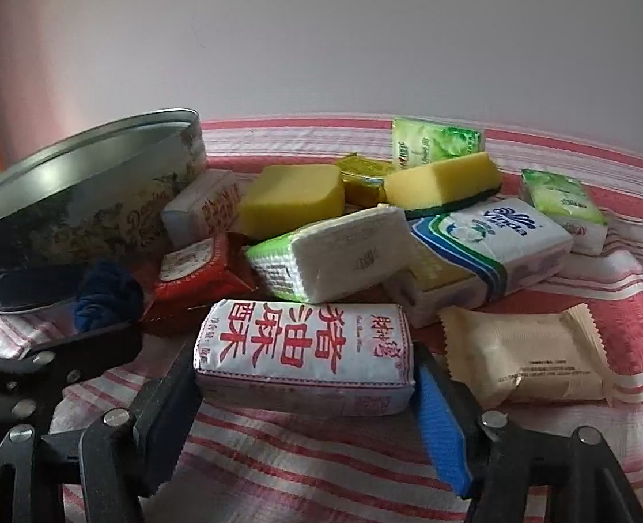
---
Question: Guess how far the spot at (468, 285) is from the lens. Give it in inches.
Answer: 6 inches

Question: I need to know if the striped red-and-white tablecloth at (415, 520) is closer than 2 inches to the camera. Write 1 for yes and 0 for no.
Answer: 0

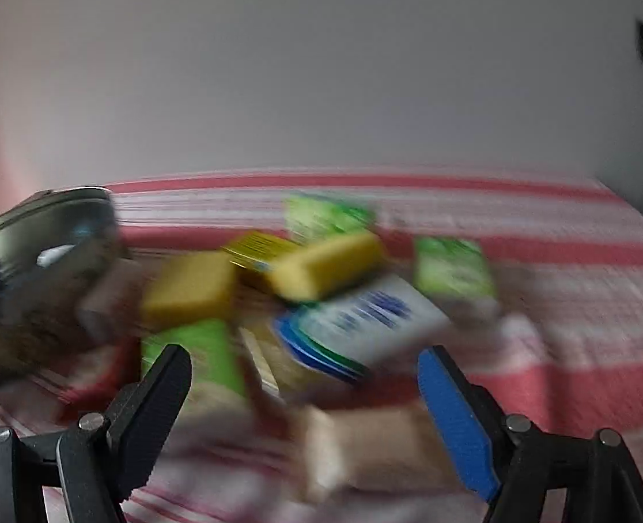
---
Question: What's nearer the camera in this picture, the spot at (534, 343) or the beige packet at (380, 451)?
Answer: the beige packet at (380, 451)

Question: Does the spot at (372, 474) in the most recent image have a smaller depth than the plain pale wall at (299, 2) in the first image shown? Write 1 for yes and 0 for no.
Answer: 1

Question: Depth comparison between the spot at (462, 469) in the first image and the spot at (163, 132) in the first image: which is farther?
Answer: the spot at (163, 132) in the first image

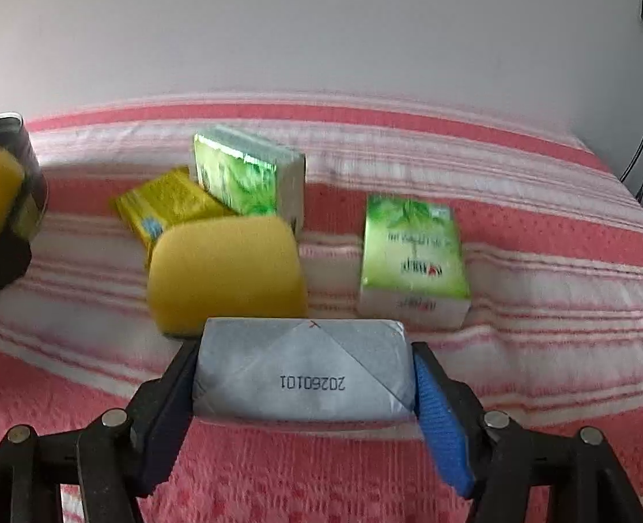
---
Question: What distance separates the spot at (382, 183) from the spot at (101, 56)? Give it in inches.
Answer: 16 inches

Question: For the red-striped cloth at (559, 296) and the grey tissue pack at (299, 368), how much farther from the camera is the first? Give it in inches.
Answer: 3 inches

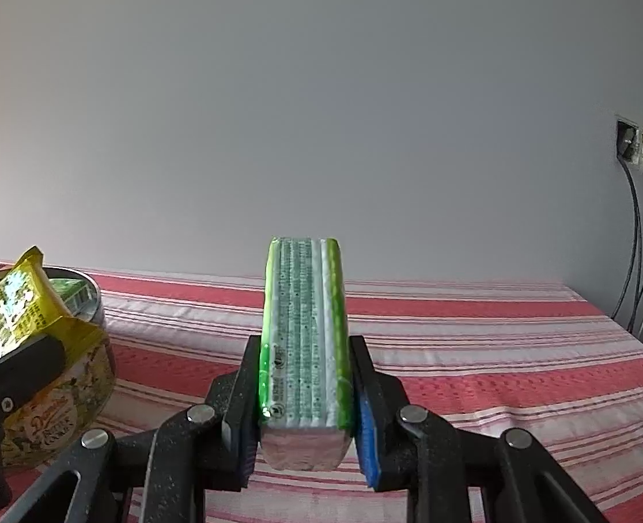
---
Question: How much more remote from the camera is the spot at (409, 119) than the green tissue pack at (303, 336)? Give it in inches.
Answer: 12 inches

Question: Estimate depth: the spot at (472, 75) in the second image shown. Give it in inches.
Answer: 17 inches

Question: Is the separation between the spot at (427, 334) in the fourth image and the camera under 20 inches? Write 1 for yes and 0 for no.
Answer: 1

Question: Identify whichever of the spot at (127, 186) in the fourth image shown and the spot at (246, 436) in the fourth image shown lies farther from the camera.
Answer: the spot at (127, 186) in the fourth image shown

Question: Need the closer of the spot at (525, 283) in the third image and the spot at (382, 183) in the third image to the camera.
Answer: the spot at (525, 283) in the third image

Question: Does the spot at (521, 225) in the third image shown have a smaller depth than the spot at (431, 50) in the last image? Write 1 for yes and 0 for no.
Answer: 1

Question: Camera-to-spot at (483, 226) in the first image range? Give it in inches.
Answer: 7 inches

